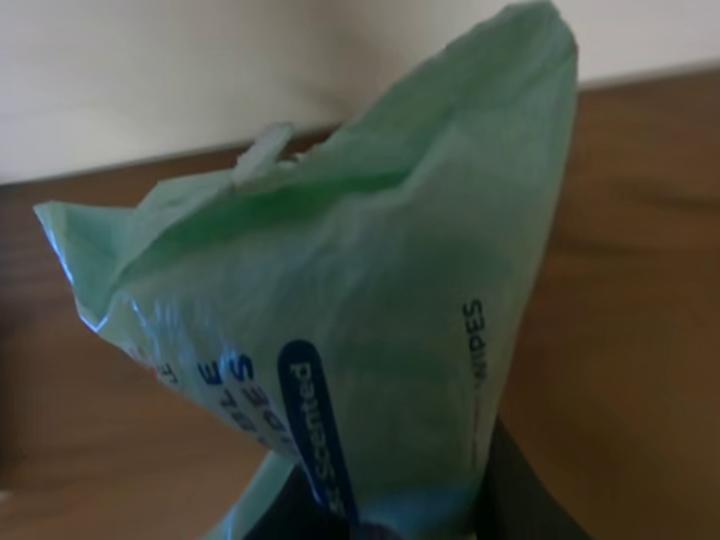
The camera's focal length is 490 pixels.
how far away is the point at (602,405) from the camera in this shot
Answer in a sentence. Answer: Seen from the camera, the point at (602,405) lies at a depth of 0.258 m.
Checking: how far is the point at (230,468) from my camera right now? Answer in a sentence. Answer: In this image, the depth of the point at (230,468) is roughly 0.240 m.
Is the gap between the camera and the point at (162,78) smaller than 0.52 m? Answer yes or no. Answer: Yes.
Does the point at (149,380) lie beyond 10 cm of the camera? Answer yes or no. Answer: Yes.
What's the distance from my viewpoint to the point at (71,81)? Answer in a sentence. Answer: The point at (71,81) lies at roughly 0.206 m from the camera.
